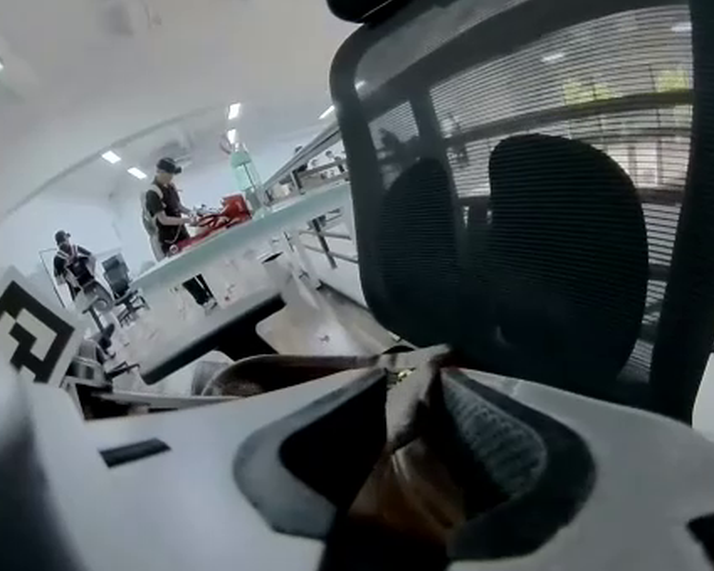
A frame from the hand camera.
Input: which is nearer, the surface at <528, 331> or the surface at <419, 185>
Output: The surface at <528, 331>.
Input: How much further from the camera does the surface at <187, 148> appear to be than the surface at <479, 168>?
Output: 353.8cm.
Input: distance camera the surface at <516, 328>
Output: 21.8cm.
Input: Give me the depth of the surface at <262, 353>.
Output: 41.3cm.
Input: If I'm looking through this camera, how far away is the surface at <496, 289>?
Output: 22.6cm.
